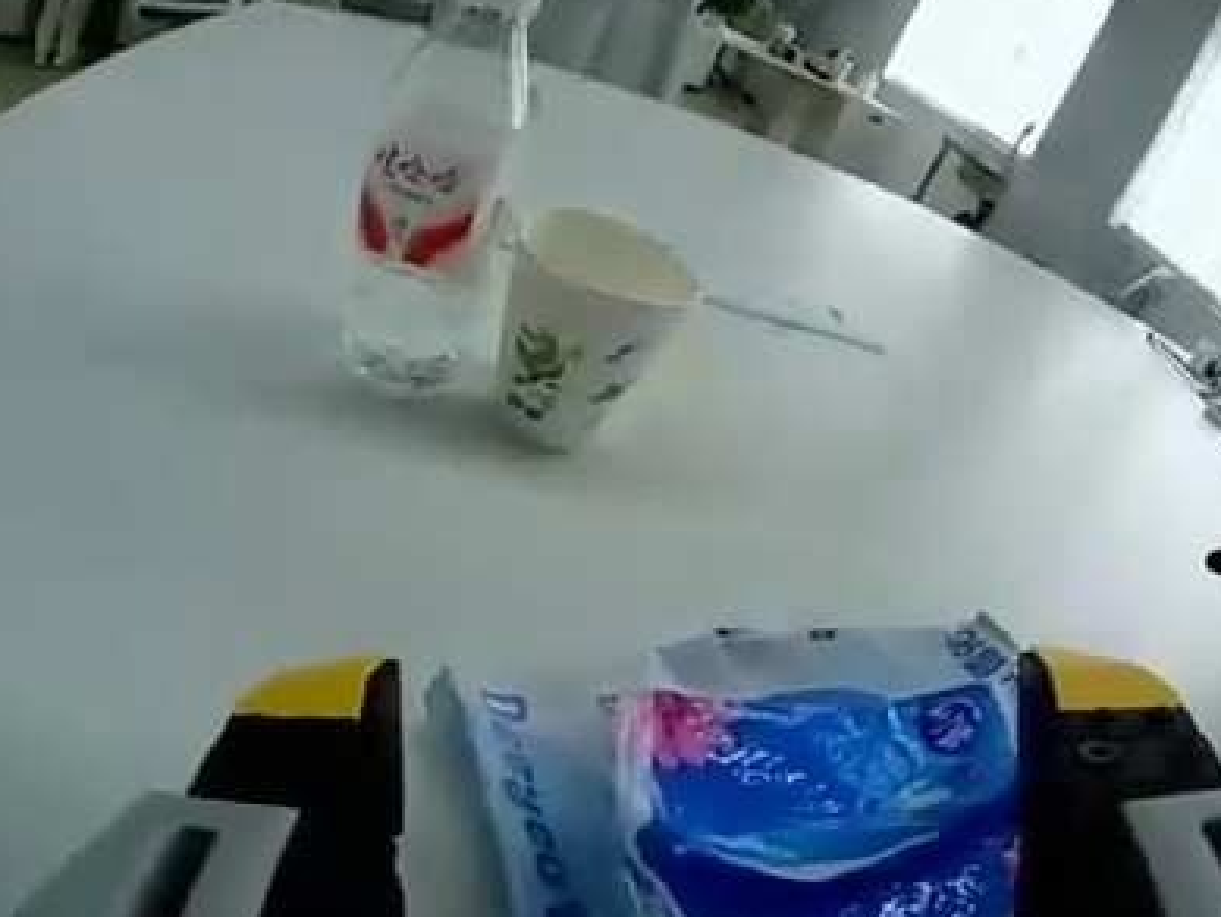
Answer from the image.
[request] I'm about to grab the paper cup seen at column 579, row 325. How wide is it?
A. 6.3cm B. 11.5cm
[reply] A. 6.3cm
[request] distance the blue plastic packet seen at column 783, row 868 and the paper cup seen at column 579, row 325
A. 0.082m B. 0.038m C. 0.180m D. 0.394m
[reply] C. 0.180m
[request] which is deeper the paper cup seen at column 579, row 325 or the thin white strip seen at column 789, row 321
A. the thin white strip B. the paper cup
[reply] A. the thin white strip
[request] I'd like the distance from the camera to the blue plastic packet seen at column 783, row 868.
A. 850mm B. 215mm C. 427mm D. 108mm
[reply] D. 108mm
